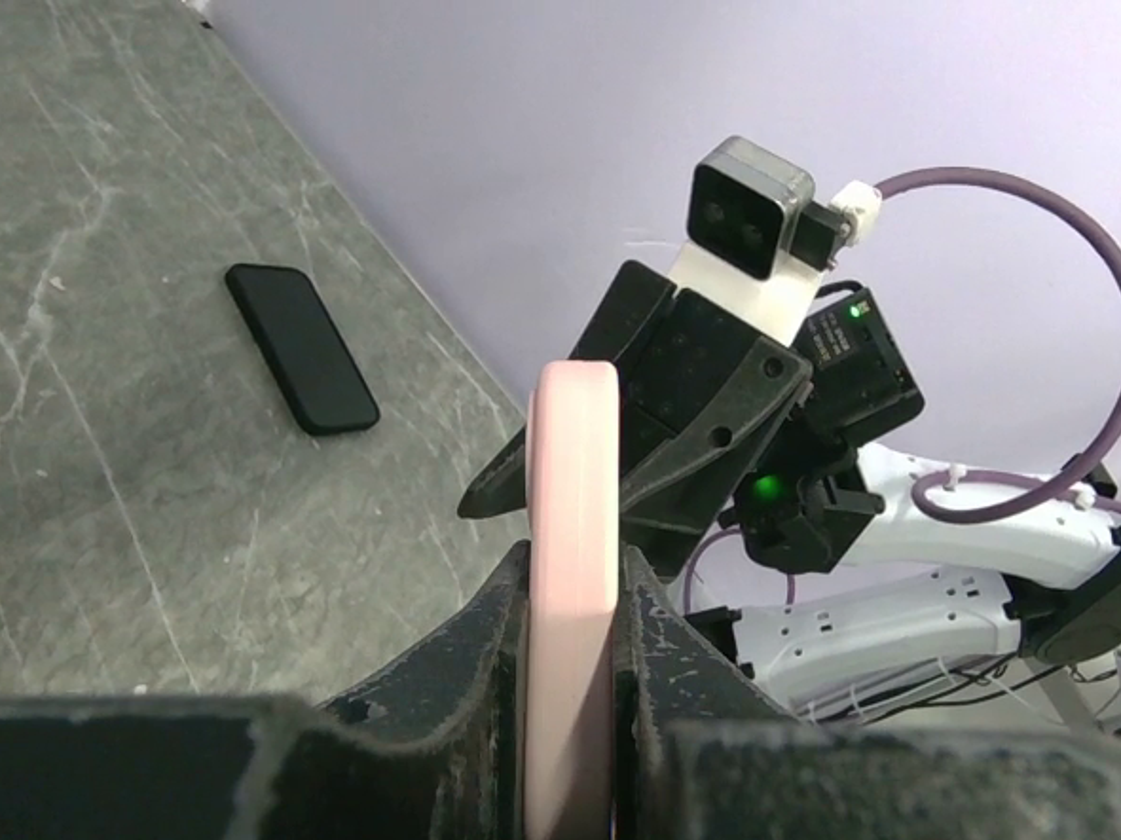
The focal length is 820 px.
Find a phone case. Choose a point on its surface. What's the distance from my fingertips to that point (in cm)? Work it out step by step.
Where the fingertips would meet: at (584, 556), depth ≈ 14.9 cm
Phone case: at (571, 456), depth ≈ 11.1 cm
Ahead = object depth - fingertip depth = 11.1 - 14.9 = -3.8 cm
Right of the fingertips ≈ 0.0 cm
Down from the fingertips ≈ -1.8 cm
Straight-line distance = √(ahead² + right² + down²) = √((-3.8)² + 0.0² + (-1.8)²) = 4.2 cm
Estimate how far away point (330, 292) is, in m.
0.713
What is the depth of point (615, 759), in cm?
9.9
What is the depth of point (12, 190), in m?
0.518
